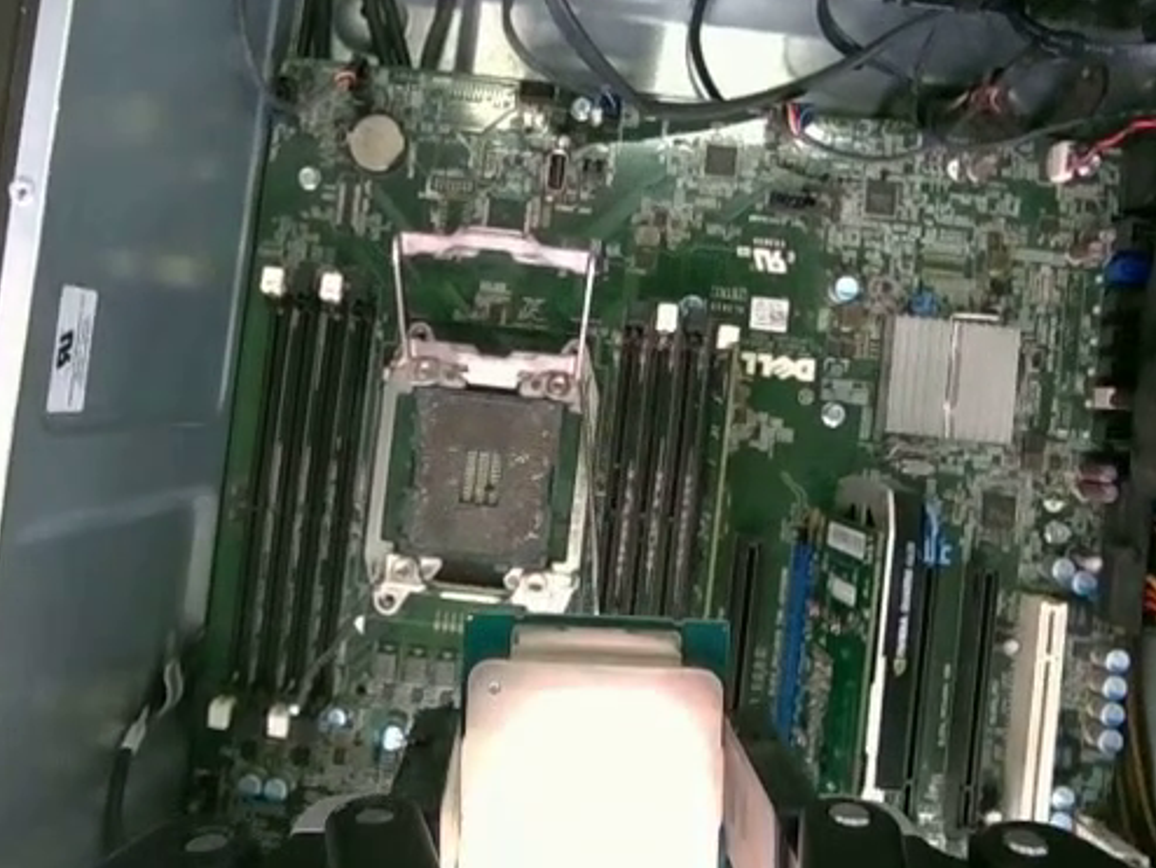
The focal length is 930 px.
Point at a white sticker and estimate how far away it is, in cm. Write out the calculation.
Pixel: (78, 300)
Endpoints: (64, 412), (79, 289)
Span in pixels = √((79 − 64)² + (412 − 289)²) = 124 px
Actual span ≈ 3.0 cm
Distance = focal length × actual span / span in pixels = 930 × 3.0 / 124 = 22.5 cm
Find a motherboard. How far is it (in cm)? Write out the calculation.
Pixel: (759, 377)
Endpoints: (230, 442), (1097, 514)
Span in pixels = √((1097 − 230)² + (514 − 442)²) = 870 px
Actual span ≈ 30.6 cm
Distance = focal length × actual span / span in pixels = 930 × 30.6 / 870 = 32.7 cm
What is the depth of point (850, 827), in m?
0.105
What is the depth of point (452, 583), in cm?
32.4
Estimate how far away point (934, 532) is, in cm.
30.9
